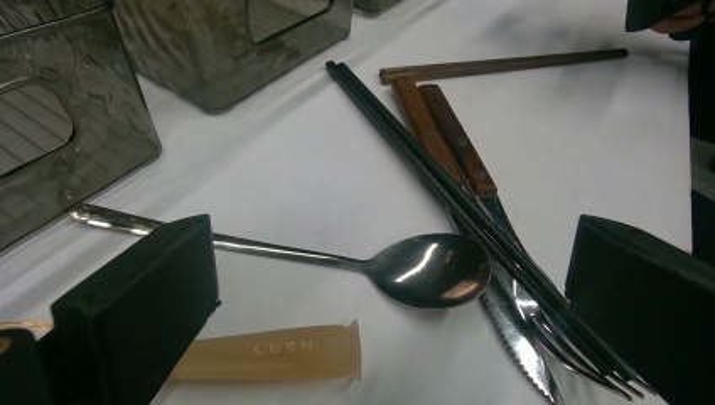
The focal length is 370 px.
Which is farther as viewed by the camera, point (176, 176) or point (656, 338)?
point (176, 176)

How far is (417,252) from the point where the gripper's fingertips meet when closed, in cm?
5.3

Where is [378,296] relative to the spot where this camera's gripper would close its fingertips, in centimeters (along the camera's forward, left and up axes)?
(4.4, 0.1, -3.3)

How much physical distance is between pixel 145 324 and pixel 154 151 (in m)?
0.155

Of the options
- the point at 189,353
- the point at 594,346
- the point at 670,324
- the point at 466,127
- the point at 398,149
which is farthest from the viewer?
the point at 466,127

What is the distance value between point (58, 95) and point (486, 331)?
0.630ft

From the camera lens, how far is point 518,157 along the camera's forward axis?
0.227 meters

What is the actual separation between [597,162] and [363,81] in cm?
16.4

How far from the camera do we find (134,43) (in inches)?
8.61

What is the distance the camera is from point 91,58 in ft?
0.467

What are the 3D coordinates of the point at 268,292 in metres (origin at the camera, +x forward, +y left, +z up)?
(0.153, 0.037, -0.038)

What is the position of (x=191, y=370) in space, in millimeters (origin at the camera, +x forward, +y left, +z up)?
(121, 55, -56)

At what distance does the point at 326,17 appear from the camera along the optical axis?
0.262 metres

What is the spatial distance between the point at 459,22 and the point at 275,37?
20.2 cm

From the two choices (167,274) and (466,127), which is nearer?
(167,274)

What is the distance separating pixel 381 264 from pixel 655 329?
10.7 centimetres

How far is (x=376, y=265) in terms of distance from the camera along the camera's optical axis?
163 mm

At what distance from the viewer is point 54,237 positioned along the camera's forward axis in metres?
0.158

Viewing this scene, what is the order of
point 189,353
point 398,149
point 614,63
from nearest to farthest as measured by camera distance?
point 189,353, point 398,149, point 614,63

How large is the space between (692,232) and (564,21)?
0.896ft

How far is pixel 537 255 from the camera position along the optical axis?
0.179 meters

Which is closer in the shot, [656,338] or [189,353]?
[656,338]

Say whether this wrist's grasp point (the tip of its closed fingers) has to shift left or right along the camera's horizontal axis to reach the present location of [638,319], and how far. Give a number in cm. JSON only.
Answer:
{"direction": "right", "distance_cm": 4.3}

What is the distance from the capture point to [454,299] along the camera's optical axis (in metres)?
0.145

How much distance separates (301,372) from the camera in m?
0.126

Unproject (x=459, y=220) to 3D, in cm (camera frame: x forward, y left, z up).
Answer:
(18.1, -5.0, -0.9)

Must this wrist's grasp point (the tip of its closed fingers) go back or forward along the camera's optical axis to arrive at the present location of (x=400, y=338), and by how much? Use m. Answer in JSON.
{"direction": "forward", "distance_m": 0.033}
